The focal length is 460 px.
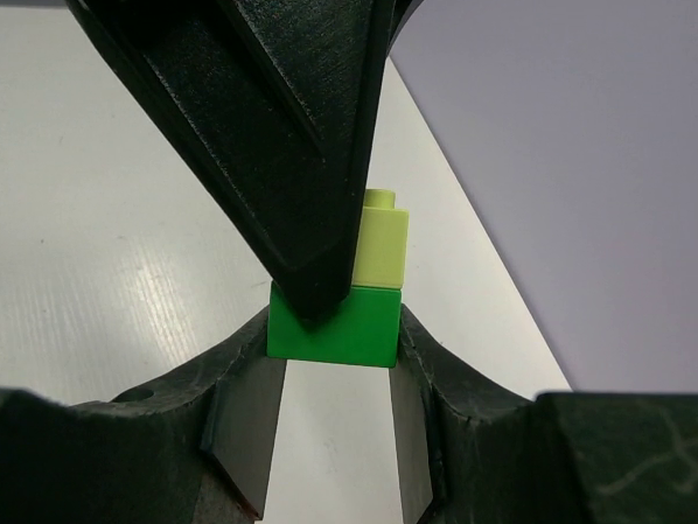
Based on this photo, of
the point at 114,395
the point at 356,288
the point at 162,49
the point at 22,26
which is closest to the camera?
the point at 162,49

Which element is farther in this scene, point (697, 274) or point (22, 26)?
point (22, 26)

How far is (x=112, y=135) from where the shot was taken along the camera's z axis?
45.8 cm

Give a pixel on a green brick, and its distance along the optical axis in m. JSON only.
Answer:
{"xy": [333, 325], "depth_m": 0.118}

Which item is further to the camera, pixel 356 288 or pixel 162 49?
pixel 356 288

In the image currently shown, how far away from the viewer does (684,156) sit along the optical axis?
405mm

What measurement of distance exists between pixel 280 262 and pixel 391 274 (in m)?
0.037

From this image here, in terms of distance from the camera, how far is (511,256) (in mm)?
597

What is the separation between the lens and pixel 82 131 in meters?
0.447

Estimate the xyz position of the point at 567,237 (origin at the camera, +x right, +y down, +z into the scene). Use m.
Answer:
(0.253, -0.028, 0.525)

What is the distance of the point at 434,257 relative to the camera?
0.551 metres

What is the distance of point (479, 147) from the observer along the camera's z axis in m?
0.606

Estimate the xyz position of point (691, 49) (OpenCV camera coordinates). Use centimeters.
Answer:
(29.3, -18.2, 38.3)

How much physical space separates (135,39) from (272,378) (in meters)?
0.084

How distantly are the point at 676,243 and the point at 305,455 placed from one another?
396mm

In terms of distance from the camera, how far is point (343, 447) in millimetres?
413

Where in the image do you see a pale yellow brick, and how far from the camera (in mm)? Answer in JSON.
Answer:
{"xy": [383, 250], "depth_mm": 116}

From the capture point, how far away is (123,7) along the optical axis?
0.078 meters

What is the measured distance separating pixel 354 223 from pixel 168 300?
0.361 metres
